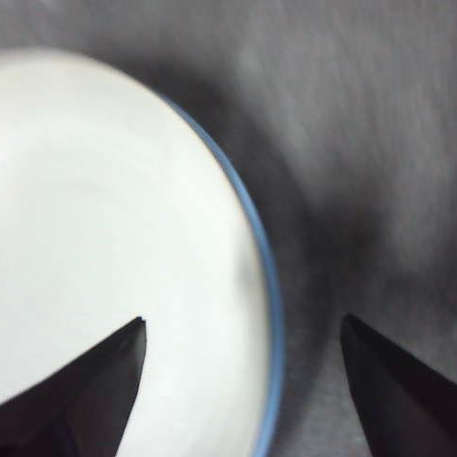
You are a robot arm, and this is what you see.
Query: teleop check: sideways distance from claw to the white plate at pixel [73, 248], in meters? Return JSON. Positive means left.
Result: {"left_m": 0.075}
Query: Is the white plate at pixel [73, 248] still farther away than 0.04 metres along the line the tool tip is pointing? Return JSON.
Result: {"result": true}
